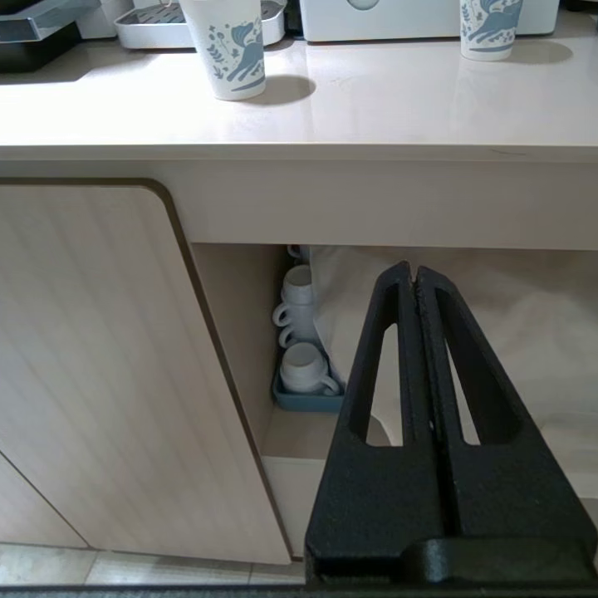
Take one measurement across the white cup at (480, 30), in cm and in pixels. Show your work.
Actual size ≈ 5.4 cm
Endpoints: (460, 30), (515, 30)
Apparent size = 515 − 460 = 55 px
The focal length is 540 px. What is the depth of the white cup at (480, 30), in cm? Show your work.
Depth = focal length × actual size / apparent size = 540 × 5.4 / 55 = 53.0 cm
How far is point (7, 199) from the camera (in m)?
0.493
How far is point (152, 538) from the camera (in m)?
0.998
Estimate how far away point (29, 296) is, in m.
0.580
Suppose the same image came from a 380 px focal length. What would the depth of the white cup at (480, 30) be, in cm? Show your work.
Depth = focal length × actual size / apparent size = 380 × 5.4 / 55 = 37.3 cm
